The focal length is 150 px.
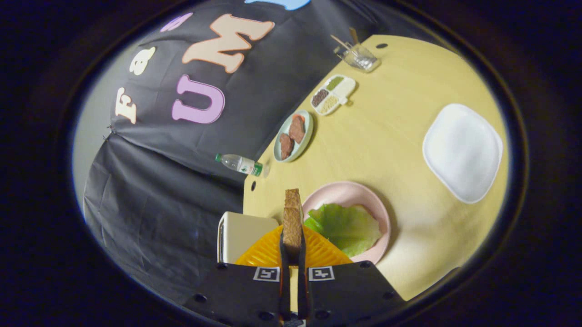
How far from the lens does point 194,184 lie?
0.796 metres

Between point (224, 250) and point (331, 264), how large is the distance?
0.266 m

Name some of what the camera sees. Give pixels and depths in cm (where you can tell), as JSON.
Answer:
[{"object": "ridged orange tray", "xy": [318, 254], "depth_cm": 8.9}, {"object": "white plate", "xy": [463, 152]}, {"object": "round pale pink plate", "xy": [358, 193], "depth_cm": 23.4}, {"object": "table", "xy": [386, 136], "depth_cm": 23.5}, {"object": "thin brown toasted bread slice", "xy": [293, 217], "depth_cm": 11.8}, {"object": "cream toaster", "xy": [241, 234], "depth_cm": 29.1}]

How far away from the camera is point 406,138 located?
198mm

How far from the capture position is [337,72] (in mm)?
446

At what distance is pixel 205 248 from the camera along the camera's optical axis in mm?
624

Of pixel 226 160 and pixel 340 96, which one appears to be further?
pixel 226 160

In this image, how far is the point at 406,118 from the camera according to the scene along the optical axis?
203mm

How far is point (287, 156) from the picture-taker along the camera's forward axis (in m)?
0.491

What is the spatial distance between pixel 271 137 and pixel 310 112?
375mm

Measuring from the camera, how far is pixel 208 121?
2.166ft

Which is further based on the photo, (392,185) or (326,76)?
(326,76)

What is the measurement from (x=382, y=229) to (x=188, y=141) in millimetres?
983

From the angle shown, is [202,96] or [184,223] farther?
[184,223]

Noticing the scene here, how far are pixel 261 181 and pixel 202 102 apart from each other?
21.67 inches

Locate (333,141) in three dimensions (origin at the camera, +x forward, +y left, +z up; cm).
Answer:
(35.6, -9.5, 8.1)

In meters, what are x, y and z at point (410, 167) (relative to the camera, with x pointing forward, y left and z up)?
(0.183, -0.180, 0.004)

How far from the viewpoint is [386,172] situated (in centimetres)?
21.9
